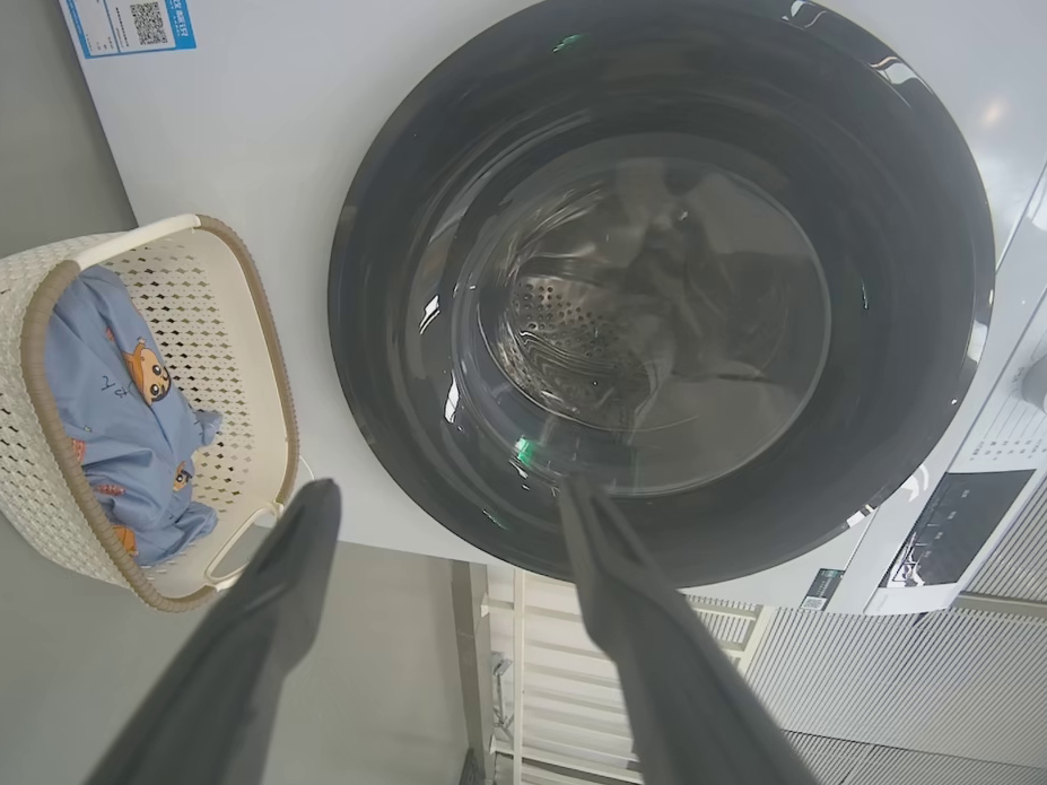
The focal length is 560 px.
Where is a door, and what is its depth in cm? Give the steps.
Location: (907, 260)
Opposite edges: (328, 293), (991, 293)
Size in pixels = 991 - 328 = 663 px
Real size ≈ 45.4 cm
Depth = focal length * real size / size in pixels = 560 * 45.4 / 663 = 38.3 cm
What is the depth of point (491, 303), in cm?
49.8
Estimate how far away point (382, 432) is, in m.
0.500
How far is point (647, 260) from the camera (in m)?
0.453
